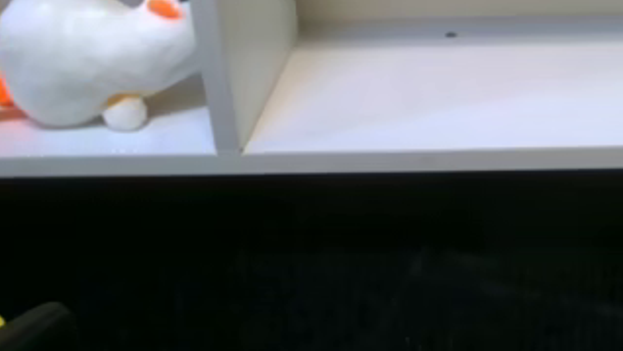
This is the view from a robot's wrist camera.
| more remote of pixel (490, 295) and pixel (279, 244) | pixel (279, 244) |
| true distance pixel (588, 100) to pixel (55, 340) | 315 mm |
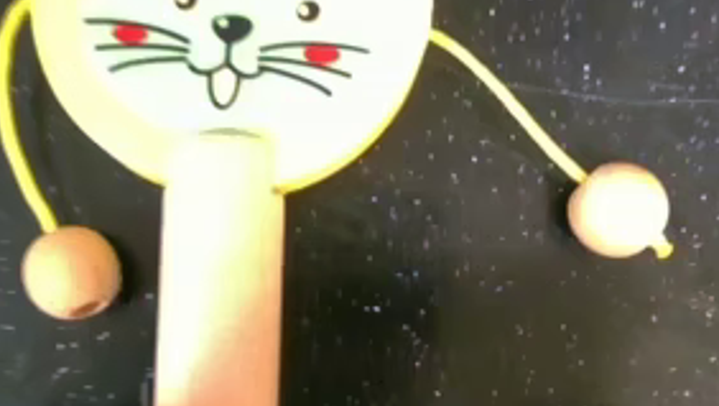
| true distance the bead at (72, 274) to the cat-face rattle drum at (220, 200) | 22 mm |
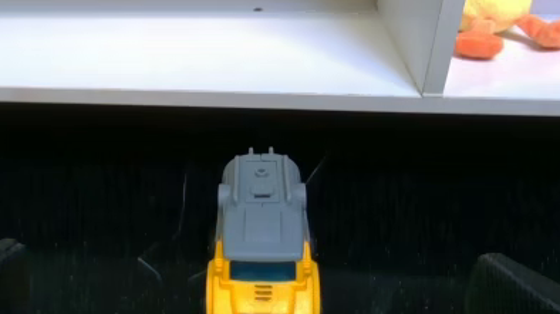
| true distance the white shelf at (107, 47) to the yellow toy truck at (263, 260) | 232 mm |
